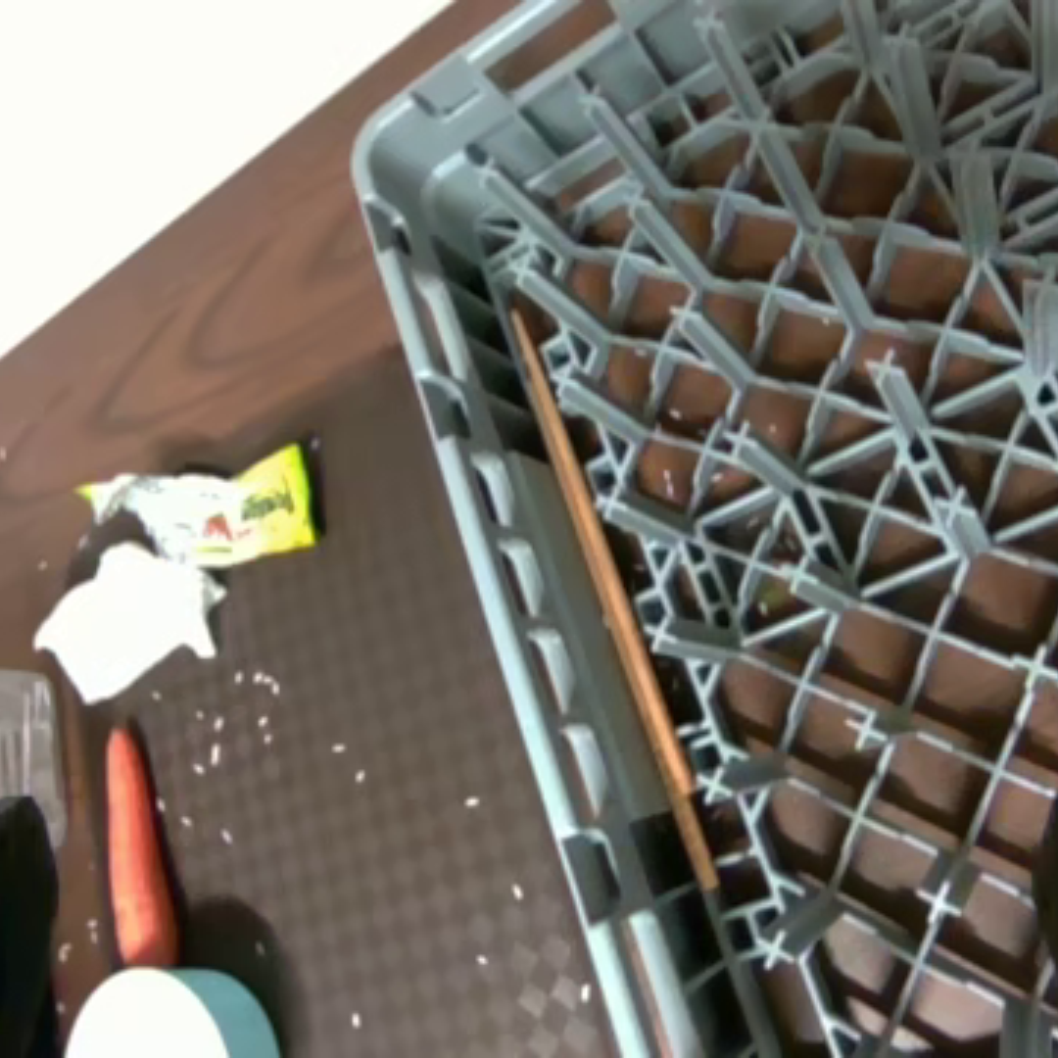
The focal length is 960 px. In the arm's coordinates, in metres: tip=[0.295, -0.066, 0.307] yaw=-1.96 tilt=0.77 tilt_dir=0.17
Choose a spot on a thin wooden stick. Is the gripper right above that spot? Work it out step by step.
Thin wooden stick: pixel (624, 621)
Spot straight below the gripper: (928, 764)
Gap right in the picture: about -0.117 m
Gap up in the picture: about 0.058 m
Picture right, in the arm's axes = (cos(yaw), sin(yaw)) = (cos(-1.96), sin(-1.96)) = (-0.379, -0.925)
Picture up, in the arm's axes = (-sin(yaw), cos(yaw)) = (0.925, -0.379)
Move = gap right * picture right + gap up * picture up = -0.117 * (-0.379, -0.925) + 0.058 * (0.925, -0.379) = (0.098, 0.086) m
Goal = tip + move = (0.295, -0.066) + (0.098, 0.086) = (0.393, 0.020) m
Length of the move = sqrt(0.098^2 + 0.086^2) = 0.130 m
Lined up (within 0.02 m)? 0.130 >= 0.02, so no
